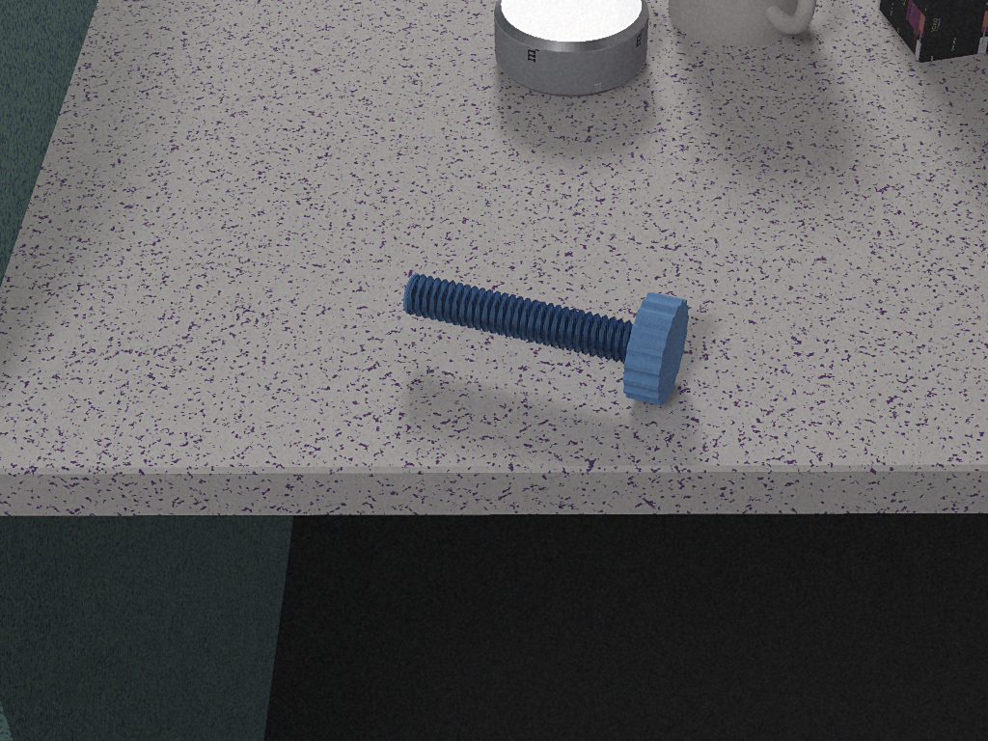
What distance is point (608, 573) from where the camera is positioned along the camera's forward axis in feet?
6.131

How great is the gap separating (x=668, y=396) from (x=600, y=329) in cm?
4.4

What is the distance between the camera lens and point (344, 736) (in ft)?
5.653

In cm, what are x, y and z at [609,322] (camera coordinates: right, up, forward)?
(5.1, 2.1, 80.4)

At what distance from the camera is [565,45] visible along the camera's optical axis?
3.195 ft

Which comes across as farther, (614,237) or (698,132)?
(698,132)

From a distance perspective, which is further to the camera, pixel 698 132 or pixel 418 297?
pixel 698 132

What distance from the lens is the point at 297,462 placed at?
79.0 centimetres

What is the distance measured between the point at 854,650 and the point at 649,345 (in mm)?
1084

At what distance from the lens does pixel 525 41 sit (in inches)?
38.60

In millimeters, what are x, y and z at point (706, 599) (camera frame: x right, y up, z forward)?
(214, -231, 1840)

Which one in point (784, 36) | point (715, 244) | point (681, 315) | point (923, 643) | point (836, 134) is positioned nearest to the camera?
point (681, 315)

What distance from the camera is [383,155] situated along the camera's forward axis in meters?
0.959

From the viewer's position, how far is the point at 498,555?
1.891 m

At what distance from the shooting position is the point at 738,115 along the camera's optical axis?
3.218 feet

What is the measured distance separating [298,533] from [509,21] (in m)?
1.020

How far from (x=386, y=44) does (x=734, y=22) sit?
0.647ft
